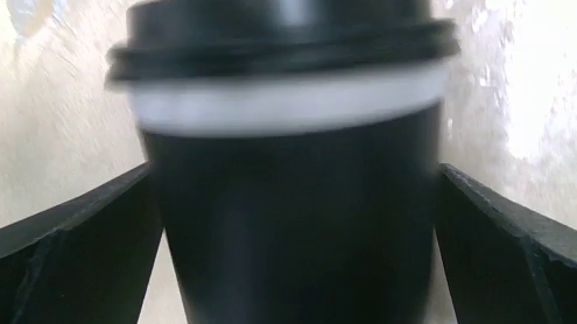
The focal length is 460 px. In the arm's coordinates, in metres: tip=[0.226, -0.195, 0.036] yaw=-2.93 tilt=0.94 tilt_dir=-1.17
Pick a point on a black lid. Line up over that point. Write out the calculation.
Black lid: at (289, 28)
Where the gripper would land: (299, 177)
Offset right in the picture ≈ 0.015 m (measured parallel to the ground, though from here the point appears left of the landing spot)
Offset up in the picture ≈ 0.034 m
Picture right, in the arm's axes = (cos(yaw), sin(yaw)) = (cos(-2.93), sin(-2.93)) = (-0.978, -0.210)
Picture up, in the arm's axes = (-sin(yaw), cos(yaw)) = (0.210, -0.978)
Move = offset right × picture right + offset up × picture up = 0.015 × (-0.978, -0.210) + 0.034 × (0.210, -0.978) = (-0.008, -0.036) m
Goal = tip + move = (0.226, -0.195) + (-0.008, -0.036) = (0.218, -0.231) m
Distance to move = √((-0.008)² + (-0.036)²) = 0.037 m
Lined up before moving (within 0.02 m)? 0.037 ≥ 0.02, so no
